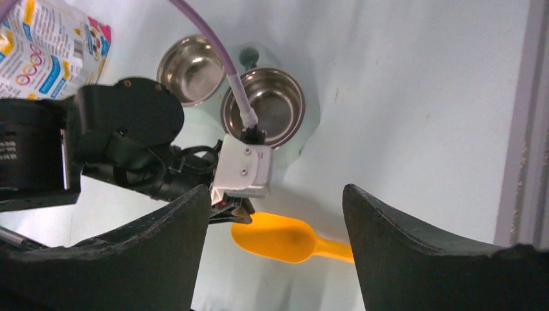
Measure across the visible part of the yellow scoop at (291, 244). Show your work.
Actual span: about 5.8 cm
Edges: (288, 261), (298, 219)
Apparent span = sqrt((298 - 288)^2 + (261 - 219)^2) = 43 px
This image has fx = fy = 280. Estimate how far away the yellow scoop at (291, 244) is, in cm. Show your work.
Depth = focal length * actual span / apparent span = 280 * 5.8 / 43 = 37.8 cm
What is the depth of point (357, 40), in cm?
46.1
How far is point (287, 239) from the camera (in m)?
0.397
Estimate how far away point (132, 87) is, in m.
0.199
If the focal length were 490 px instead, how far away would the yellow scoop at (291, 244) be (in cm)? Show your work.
Depth = focal length * actual span / apparent span = 490 * 5.8 / 43 = 66.1 cm
